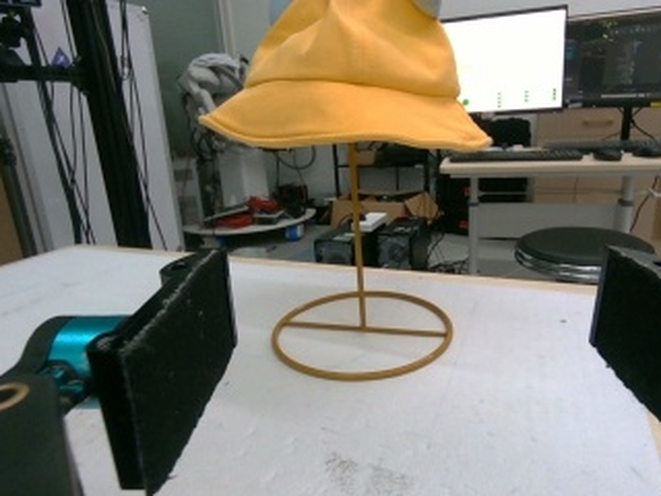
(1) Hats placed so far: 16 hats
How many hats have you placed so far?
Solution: I have placed 16 hats so far.
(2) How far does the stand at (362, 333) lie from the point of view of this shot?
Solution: approx. 0.39 m
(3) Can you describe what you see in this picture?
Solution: A yellow hat hangs on a thin metal stand on a white table between my gripper's black fingers, with monitors, a stool and lab equipment in the background.
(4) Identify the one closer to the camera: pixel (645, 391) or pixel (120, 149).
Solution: pixel (645, 391)
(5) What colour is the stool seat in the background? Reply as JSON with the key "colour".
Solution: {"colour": "black"}
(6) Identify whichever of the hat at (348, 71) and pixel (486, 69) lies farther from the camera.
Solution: pixel (486, 69)
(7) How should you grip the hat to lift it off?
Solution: Gently pinch the fabric, then lift straight up.
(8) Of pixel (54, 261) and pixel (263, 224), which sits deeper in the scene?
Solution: pixel (263, 224)
